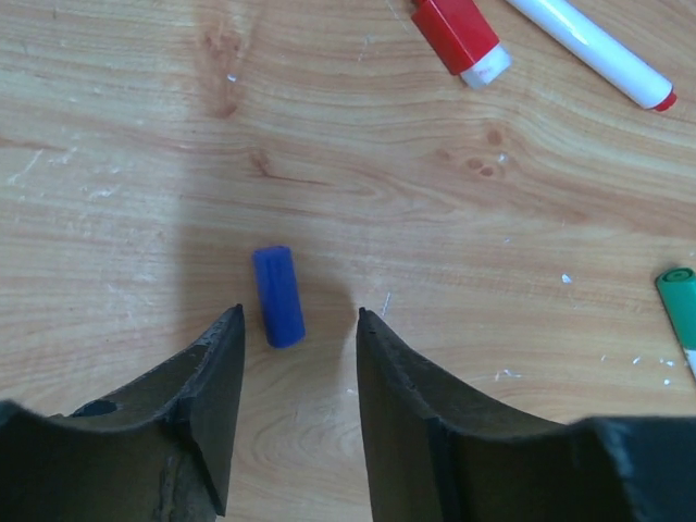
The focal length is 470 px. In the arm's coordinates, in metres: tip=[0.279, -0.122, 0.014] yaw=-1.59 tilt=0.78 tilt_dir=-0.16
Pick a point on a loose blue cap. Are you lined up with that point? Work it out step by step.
Loose blue cap: pixel (278, 296)
Spot straight below the gripper: (301, 320)
Offset right in the picture: about -0.008 m
Offset up in the picture: about 0.008 m
Picture right, in the arm's axes = (cos(yaw), sin(yaw)) = (cos(-1.59), sin(-1.59)) = (-0.019, -1.000)
Picture up, in the arm's axes = (-sin(yaw), cos(yaw)) = (1.000, -0.019)
Move = offset right * picture right + offset up * picture up = -0.008 * (-0.019, -1.000) + 0.008 * (1.000, -0.019) = (0.008, 0.008) m
Target = tip + move = (0.279, -0.122) + (0.008, 0.008) = (0.287, -0.114) m
Length of the move = sqrt(0.008^2 + 0.008^2) = 0.011 m
Lined up (within 0.02 m)? 0.011 < 0.02, so yes
